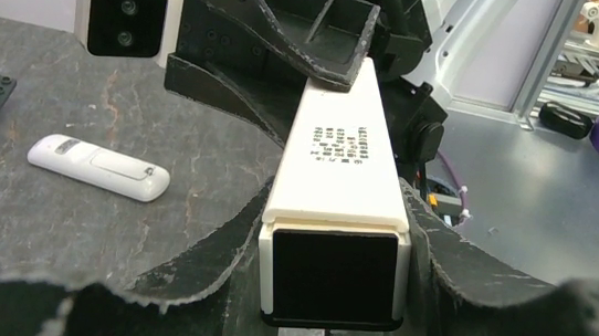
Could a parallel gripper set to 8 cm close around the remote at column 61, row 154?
yes
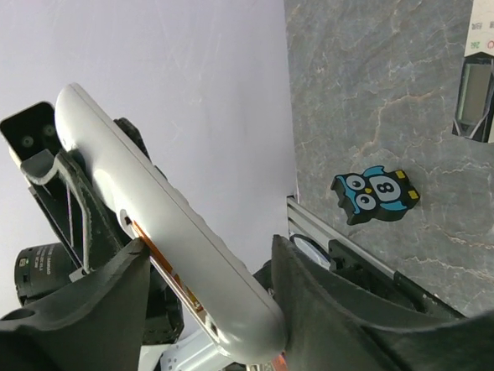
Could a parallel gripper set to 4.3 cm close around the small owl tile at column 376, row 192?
no
